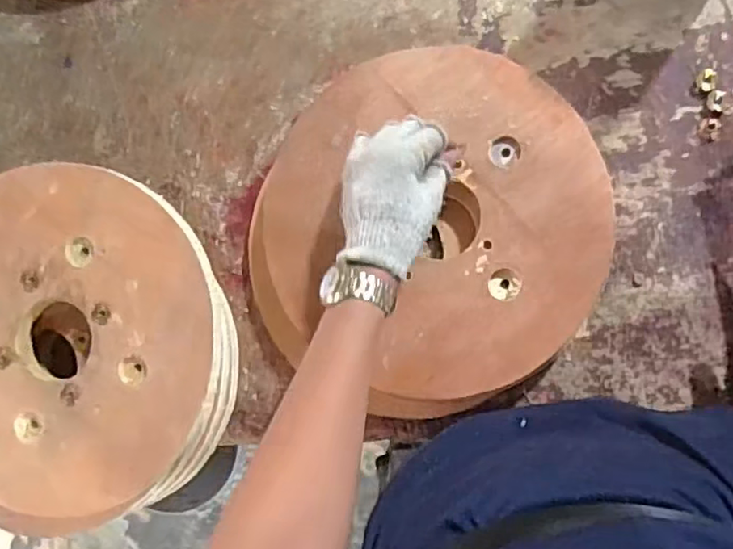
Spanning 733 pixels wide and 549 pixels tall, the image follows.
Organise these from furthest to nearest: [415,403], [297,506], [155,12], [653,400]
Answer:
1. [155,12]
2. [415,403]
3. [653,400]
4. [297,506]

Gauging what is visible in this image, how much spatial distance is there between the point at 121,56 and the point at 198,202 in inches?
7.22

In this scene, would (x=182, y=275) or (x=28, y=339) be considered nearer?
(x=182, y=275)

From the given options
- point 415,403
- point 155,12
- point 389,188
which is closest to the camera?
point 389,188

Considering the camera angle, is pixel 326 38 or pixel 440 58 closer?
pixel 440 58

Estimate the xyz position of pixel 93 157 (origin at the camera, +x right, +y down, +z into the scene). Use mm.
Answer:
(-300, -131, 717)

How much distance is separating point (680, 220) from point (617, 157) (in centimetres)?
8.2

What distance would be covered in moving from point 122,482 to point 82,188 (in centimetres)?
27.1

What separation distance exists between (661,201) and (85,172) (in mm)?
535

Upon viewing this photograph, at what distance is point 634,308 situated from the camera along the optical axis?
55.9 centimetres

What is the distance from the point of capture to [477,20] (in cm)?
60.3

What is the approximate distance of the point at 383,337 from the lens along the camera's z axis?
1.911 feet

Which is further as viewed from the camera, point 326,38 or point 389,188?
point 326,38

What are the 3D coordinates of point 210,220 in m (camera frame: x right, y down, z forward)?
(-0.165, -0.059, 0.680)

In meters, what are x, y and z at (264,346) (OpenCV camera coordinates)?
(-0.105, 0.076, 0.663)

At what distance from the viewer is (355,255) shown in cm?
49.0

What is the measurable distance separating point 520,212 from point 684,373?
214 mm

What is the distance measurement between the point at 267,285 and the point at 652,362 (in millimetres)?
375

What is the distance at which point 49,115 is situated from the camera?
730 millimetres

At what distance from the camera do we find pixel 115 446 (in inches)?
23.17

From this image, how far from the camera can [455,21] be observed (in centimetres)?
60.8

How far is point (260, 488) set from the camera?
39.8 cm

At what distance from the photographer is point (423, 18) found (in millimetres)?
617
